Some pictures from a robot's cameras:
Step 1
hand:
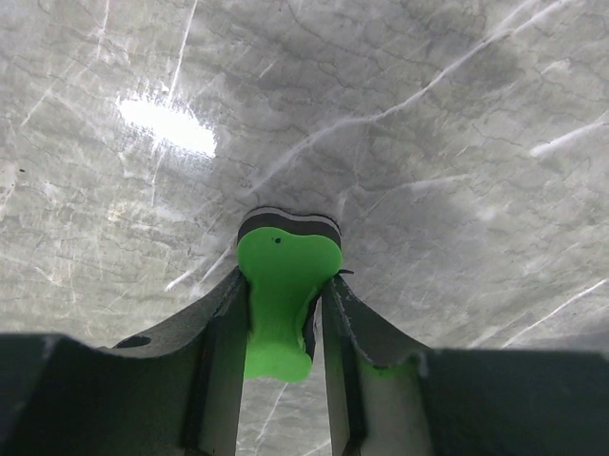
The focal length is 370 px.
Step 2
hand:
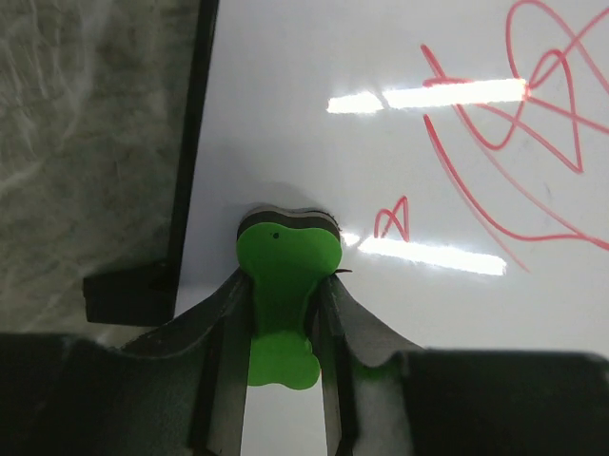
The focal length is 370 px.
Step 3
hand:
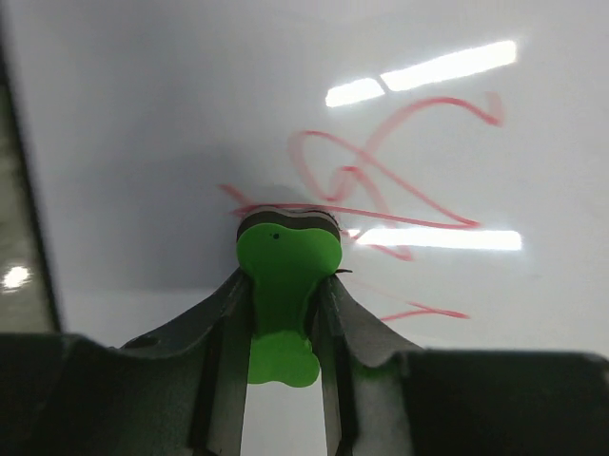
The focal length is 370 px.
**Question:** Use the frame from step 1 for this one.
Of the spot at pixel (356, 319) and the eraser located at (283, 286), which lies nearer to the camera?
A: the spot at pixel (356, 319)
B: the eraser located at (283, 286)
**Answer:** A: the spot at pixel (356, 319)

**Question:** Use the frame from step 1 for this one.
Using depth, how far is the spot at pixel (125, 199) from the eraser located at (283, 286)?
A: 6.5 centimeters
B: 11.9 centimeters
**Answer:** A: 6.5 centimeters

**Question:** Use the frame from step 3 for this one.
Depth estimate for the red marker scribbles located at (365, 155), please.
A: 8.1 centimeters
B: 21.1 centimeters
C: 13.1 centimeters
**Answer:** C: 13.1 centimeters

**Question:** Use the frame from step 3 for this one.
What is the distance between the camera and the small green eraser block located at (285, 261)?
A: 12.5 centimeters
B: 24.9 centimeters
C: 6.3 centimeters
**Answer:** A: 12.5 centimeters

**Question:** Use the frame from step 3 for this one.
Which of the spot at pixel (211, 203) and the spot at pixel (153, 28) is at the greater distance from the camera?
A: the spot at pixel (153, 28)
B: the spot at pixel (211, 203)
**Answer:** B: the spot at pixel (211, 203)

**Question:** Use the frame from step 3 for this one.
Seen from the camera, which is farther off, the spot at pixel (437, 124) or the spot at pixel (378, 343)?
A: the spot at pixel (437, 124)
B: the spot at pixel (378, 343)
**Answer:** A: the spot at pixel (437, 124)

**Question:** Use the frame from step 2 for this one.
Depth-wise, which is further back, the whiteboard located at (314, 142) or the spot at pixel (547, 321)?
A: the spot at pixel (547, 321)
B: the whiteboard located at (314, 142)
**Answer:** A: the spot at pixel (547, 321)

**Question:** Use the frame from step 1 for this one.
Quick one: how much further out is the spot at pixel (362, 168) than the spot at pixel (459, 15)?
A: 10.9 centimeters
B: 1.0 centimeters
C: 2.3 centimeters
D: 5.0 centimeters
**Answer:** C: 2.3 centimeters

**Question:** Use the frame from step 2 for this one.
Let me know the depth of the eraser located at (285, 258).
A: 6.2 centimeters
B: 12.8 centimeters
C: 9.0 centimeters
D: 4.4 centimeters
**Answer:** B: 12.8 centimeters

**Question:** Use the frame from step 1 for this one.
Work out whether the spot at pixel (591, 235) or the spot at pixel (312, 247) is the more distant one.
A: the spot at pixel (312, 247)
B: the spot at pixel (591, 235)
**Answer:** B: the spot at pixel (591, 235)

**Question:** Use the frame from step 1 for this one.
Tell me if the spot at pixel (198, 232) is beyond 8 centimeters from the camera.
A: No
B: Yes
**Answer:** B: Yes

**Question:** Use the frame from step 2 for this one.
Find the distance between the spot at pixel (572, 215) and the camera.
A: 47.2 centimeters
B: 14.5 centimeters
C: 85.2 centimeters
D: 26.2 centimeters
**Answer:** B: 14.5 centimeters

